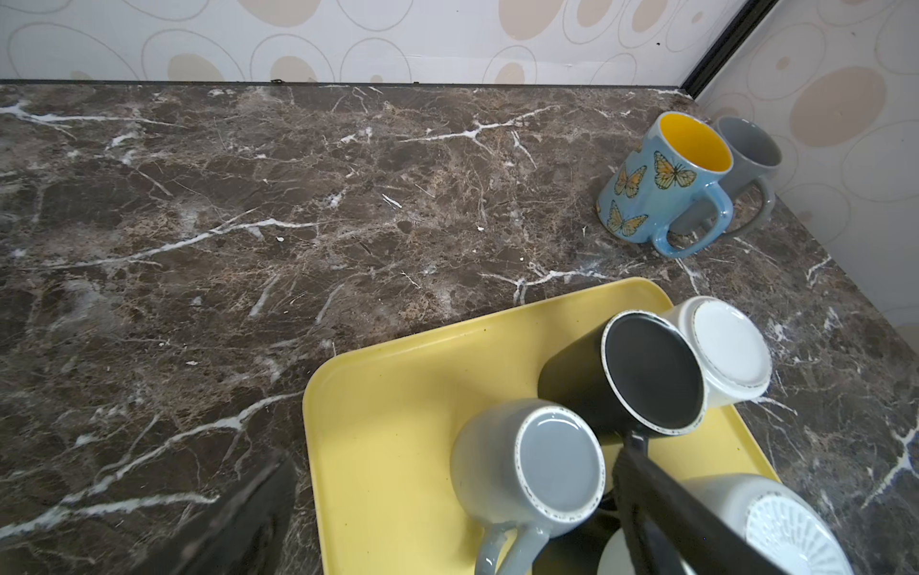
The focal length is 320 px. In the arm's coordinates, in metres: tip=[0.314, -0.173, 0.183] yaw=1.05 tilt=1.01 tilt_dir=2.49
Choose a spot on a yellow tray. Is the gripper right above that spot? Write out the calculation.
Yellow tray: pixel (390, 400)
Spot straight below the gripper: (406, 485)
Gap right in the image ≈ -0.017 m
Gap up in the image ≈ 0.057 m
Image right, in the arm's axes = (cos(yaw), sin(yaw)) = (cos(1.05), sin(1.05)) = (0.498, 0.867)
Image up, in the arm's axes = (-sin(yaw), cos(yaw)) = (-0.867, 0.498)
Move = gap right × image right + gap up × image up = -0.017 × (0.498, 0.867) + 0.057 × (-0.867, 0.498) = (-0.058, 0.014) m
Goal = tip + move = (0.314, -0.173) + (-0.058, 0.014) = (0.256, -0.159) m
Length of the move = √((-0.058)² + 0.014²) = 0.060 m
Lined up (within 0.02 m)? 0.060 ≥ 0.02, so no
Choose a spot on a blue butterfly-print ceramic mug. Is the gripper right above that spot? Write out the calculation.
Blue butterfly-print ceramic mug: pixel (668, 174)
Spot straight below the gripper: (406, 485)
Gap right in the image ≈ 0.239 m
Gap up in the image ≈ 0.251 m
Image right, in the arm's axes = (cos(yaw), sin(yaw)) = (cos(1.05), sin(1.05)) = (0.498, 0.867)
Image up, in the arm's axes = (-sin(yaw), cos(yaw)) = (-0.867, 0.498)
Move = gap right × image right + gap up × image up = 0.239 × (0.498, 0.867) + 0.251 × (-0.867, 0.498) = (-0.099, 0.332) m
Goal = tip + move = (0.314, -0.173) + (-0.099, 0.332) = (0.215, 0.159) m
Length of the move = √((-0.099)² + 0.332²) = 0.346 m
Lined up (within 0.02 m)? 0.346 ≥ 0.02, so no
